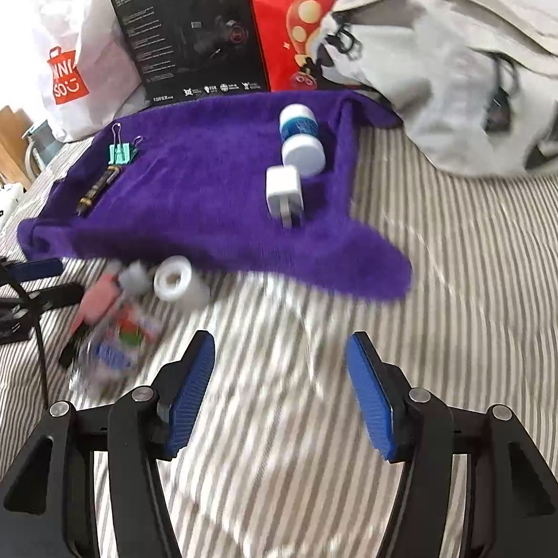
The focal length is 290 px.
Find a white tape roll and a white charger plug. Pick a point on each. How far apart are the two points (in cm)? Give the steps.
White tape roll: at (178, 284), depth ≈ 18.0 cm
White charger plug: at (284, 183), depth ≈ 21.1 cm
Offset across the image ≈ 10.0 cm
Depth offset = 21.1 - 18.0 = 3.1 cm
Straight-line distance = √(offset across the image² + depth offset²) = √(10.0² + 3.1²) = 10.5 cm
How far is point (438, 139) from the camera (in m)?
0.21
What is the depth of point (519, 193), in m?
0.21
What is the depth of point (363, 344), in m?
0.10
